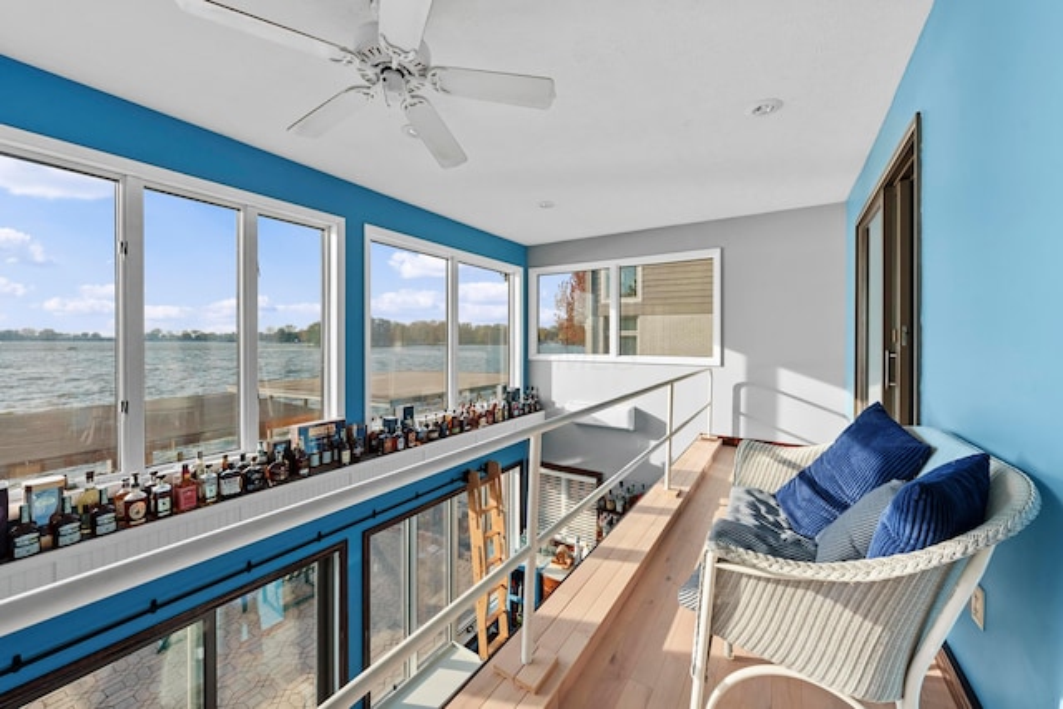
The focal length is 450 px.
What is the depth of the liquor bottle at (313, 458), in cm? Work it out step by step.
Endpoints: (312, 439), (315, 472)
Actual size ≈ 22.9 cm
Size in pixels = √((315 − 312)² + (472 − 439)²) = 33 px
Distance from the camera = focal length × actual size / size in pixels = 450 × 22.9 / 33 = 312.3 cm
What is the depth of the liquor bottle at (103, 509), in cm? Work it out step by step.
Endpoints: (99, 488), (104, 535)
Actual size ≈ 22.1 cm
Size in pixels = √((104 − 99)² + (535 − 488)²) = 47 px
Distance from the camera = focal length × actual size / size in pixels = 450 × 22.1 / 47 = 211.6 cm
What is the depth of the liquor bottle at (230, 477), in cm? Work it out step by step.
Endpoints: (226, 455), (226, 499)
Actual size ≈ 25.2 cm
Size in pixels = 499 − 455 = 44 px
Distance from the camera = focal length × actual size / size in pixels = 450 × 25.2 / 44 = 257.7 cm
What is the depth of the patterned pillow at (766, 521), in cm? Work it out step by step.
Endpoints: (711, 526), (816, 550)
Actual size ≈ 35.5 cm
Size in pixels = √((816 − 711)² + (550 − 526)²) = 108 px
Distance from the camera = focal length × actual size / size in pixels = 450 × 35.5 / 108 = 147.9 cm
